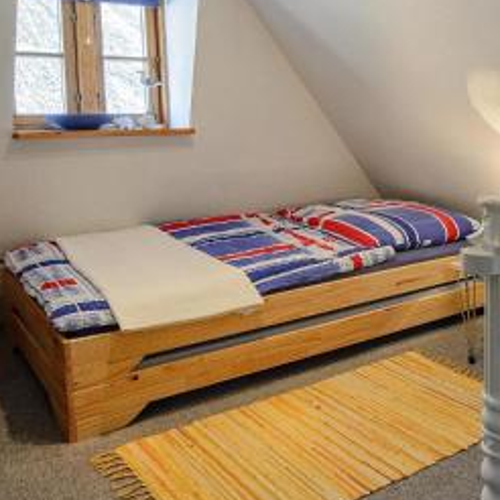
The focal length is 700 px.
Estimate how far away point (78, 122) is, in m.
3.431
